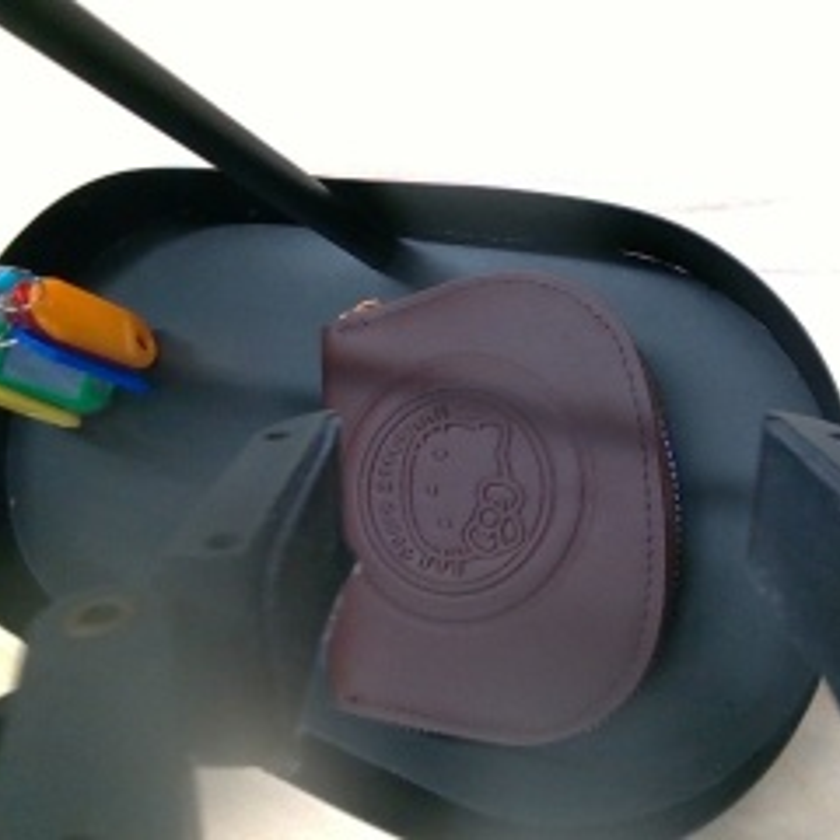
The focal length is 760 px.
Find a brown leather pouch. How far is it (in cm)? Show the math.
Location: (512, 512)
Endpoints: (496, 278), (502, 740)
Apparent size = √((502 − 496)² + (740 − 278)²) = 462 px
True size ≈ 10.6 cm
Distance from the camera = focal length × true size ÷ apparent size = 760 × 10.6 ÷ 462 = 17.4 cm
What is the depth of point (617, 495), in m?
0.166
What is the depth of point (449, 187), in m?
0.196
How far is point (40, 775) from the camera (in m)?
0.050
